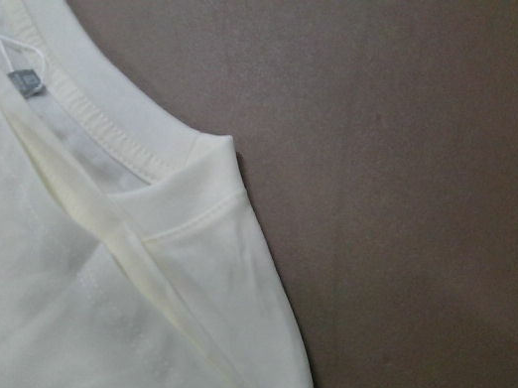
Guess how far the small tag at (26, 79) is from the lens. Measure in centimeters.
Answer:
19.9 centimeters
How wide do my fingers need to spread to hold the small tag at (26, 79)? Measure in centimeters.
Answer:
1.1 centimeters
